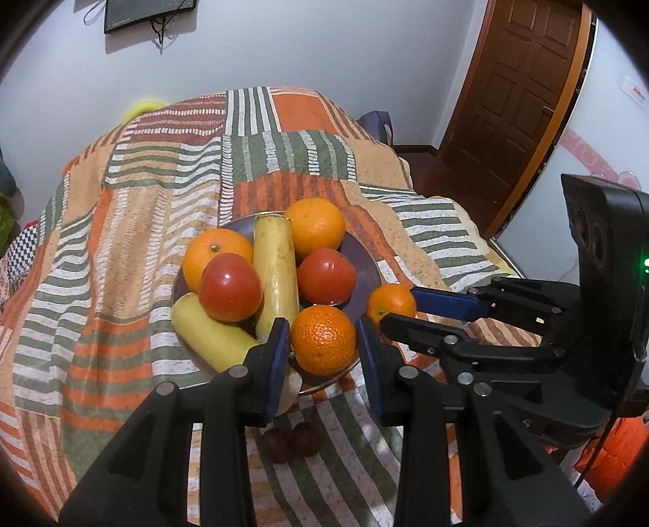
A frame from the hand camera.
Estimate depth: the larger mandarin located at column 323, row 339. (Unit: cm) No need to be exact. Roughly 11 cm.
Find the depth of the spot at column 458, row 276. (Unit: cm) No need to be exact. Depth: 26 cm.
The spot at column 380, row 457 is how far from the camera? (Unit: cm) No need to be exact. The camera is 13 cm from the spot at column 380, row 457.
Need depth of the spot at column 253, row 336 from the camera. (Unit: cm) No need to be exact. 17 cm, roughly.
camera to the spot at column 130, row 200 distance pls
(Unit: cm) No need to be exact. Maybe 24 cm.
For this image, is the camera closer to the spot at column 530, row 194 or not, when compared with the spot at column 325, row 88? Yep
Camera distance of the spot at column 338, row 219? (Unit: cm) No need to be exact. It's 23 cm away.
